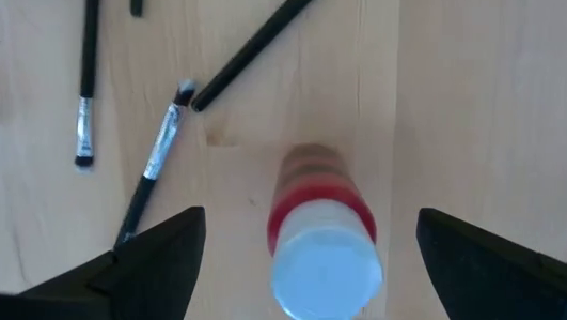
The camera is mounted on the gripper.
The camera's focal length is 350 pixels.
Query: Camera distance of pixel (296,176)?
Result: about 5.0 inches
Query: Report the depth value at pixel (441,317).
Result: about 7.5 inches
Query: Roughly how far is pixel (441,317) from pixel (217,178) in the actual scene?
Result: about 5.7 inches
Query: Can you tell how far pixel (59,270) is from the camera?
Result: about 7.8 inches
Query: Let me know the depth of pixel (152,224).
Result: about 7.4 inches
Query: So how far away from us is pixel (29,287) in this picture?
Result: about 7.9 inches
